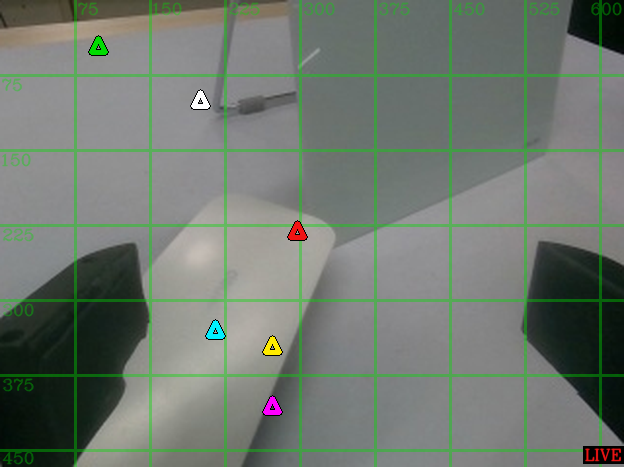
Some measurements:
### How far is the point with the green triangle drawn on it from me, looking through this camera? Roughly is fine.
36 centimeters

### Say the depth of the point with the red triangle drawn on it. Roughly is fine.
19 centimeters

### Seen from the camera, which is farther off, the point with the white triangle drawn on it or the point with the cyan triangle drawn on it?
The point with the white triangle drawn on it

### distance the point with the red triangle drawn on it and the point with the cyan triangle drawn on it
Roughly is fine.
6 centimeters

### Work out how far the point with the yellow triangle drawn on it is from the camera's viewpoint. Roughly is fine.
14 centimeters

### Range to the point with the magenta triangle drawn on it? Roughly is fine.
16 centimeters

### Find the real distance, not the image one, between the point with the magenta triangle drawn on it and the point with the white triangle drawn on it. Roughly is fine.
24 centimeters

